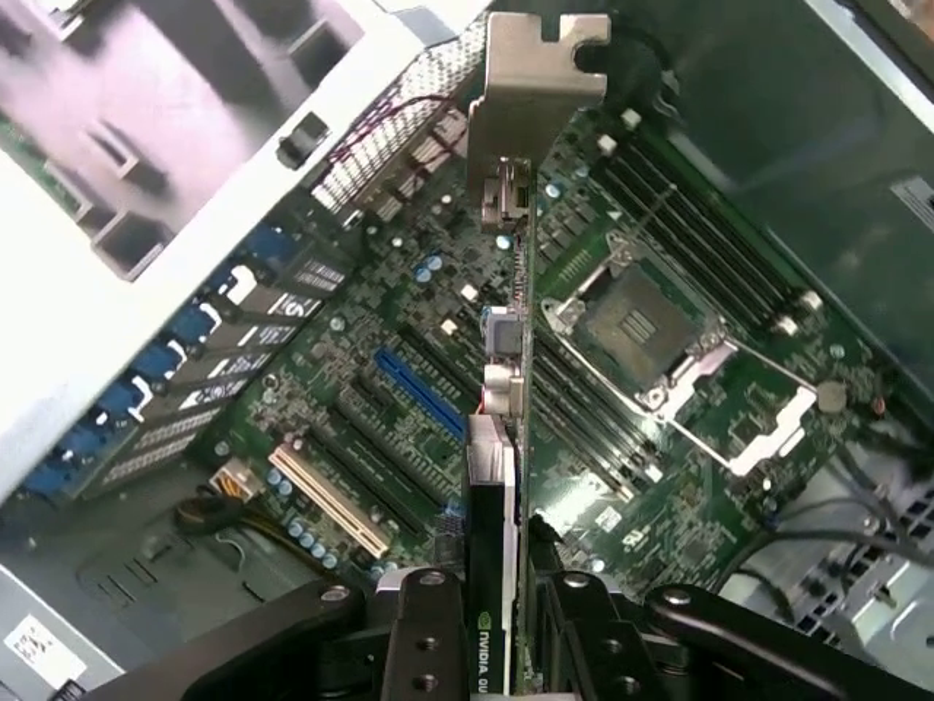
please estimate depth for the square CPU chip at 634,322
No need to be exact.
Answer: about 34 centimetres
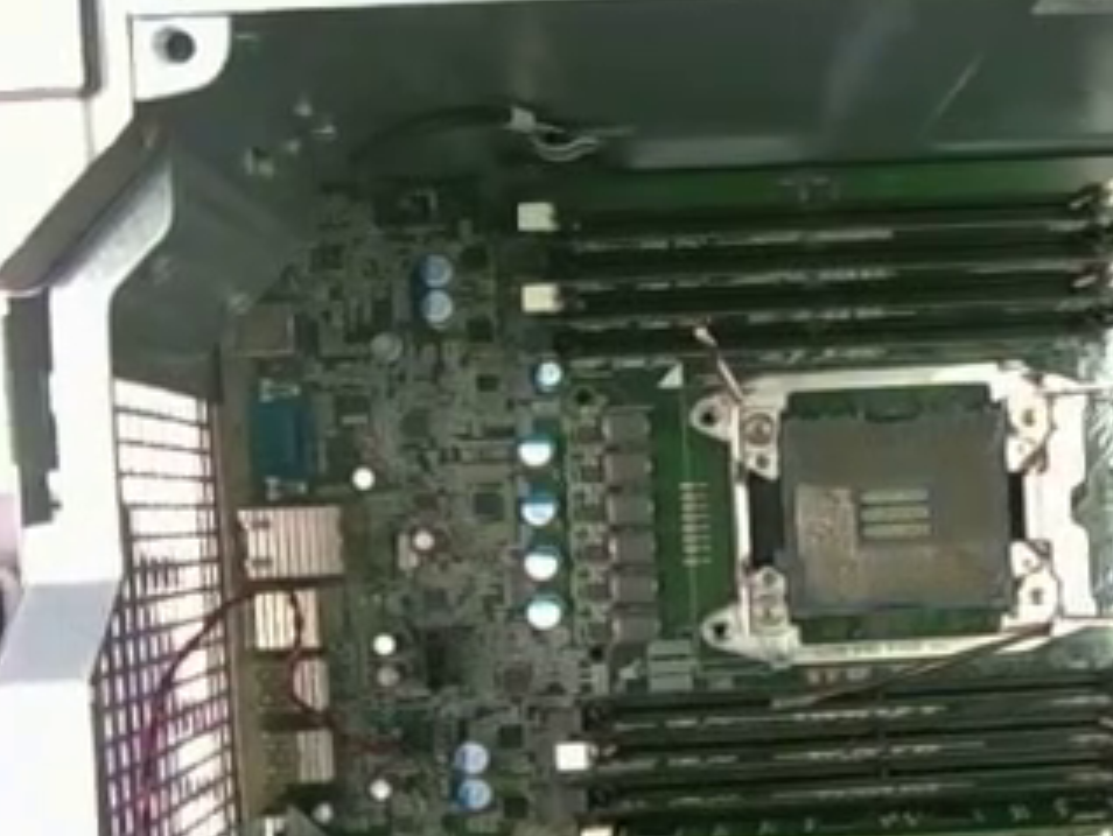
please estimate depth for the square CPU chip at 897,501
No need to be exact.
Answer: about 36 centimetres
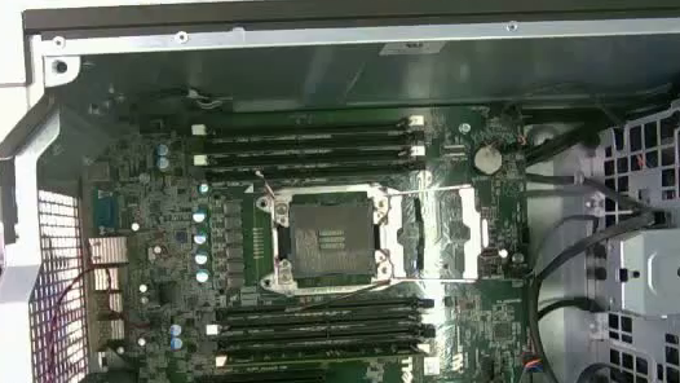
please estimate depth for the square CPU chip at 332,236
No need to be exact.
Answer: about 36 centimetres
